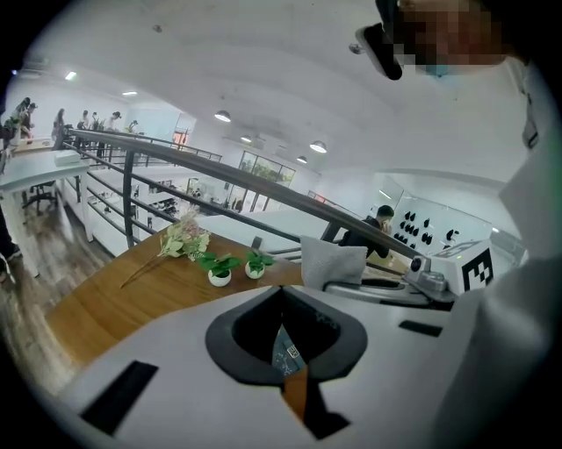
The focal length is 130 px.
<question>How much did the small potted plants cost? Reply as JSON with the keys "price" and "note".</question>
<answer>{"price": null, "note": "The price can't be told from the photo."}</answer>
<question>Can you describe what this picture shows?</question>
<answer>A fisheye view from a gripper shows a bright white indoor space with a metal railing, a brown wooden surface with small green plants in white pots, and several people in the background.</answer>
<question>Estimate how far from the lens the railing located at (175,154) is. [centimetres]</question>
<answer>54cm</answer>
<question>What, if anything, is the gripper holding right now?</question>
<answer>Nothing that can be clearly seen.</answer>
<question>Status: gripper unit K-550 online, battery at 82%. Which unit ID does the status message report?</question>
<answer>The status message reports unit K-550.</answer>
